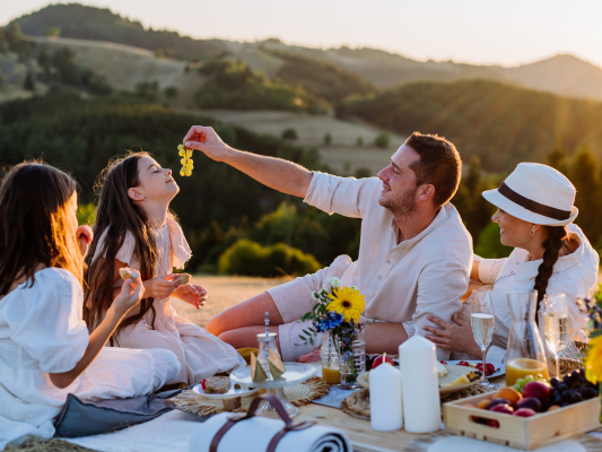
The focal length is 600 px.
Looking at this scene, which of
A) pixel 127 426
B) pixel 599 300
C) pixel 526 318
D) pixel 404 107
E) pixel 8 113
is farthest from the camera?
pixel 404 107

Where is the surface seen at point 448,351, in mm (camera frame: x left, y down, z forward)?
(-845, 719, 3428)

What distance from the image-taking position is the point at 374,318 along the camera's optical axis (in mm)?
3967

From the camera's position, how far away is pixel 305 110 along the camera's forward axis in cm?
7075

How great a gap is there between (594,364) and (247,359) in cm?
251

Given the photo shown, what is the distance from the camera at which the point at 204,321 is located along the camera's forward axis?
6.54 m

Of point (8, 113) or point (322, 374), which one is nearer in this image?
point (322, 374)

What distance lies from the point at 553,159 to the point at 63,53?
62224mm

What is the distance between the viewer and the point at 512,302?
2473 mm

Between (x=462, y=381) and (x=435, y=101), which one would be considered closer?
(x=462, y=381)

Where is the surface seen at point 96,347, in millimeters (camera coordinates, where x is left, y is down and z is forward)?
(883, 525, 2620)

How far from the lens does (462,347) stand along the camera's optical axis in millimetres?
3308

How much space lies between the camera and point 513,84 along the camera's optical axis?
75705mm

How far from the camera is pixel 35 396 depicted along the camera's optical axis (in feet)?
8.80

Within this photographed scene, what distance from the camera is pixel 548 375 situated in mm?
2488

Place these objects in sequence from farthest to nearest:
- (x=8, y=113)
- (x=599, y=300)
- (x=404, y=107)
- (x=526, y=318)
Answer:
(x=404, y=107)
(x=8, y=113)
(x=526, y=318)
(x=599, y=300)

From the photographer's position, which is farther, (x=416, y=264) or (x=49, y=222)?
(x=416, y=264)

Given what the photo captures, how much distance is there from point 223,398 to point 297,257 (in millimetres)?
22096

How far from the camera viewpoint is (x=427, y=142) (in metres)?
3.85

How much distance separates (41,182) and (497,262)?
2928 mm

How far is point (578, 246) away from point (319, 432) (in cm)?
208

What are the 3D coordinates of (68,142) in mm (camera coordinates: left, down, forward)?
(21955, -7838, 57265)

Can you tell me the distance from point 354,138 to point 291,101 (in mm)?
11019
